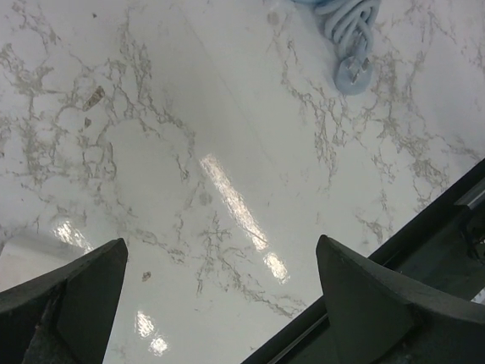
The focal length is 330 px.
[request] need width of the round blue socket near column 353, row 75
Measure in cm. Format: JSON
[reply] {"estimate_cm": 3.4}
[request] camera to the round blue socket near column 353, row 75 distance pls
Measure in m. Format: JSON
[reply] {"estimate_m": 0.336}
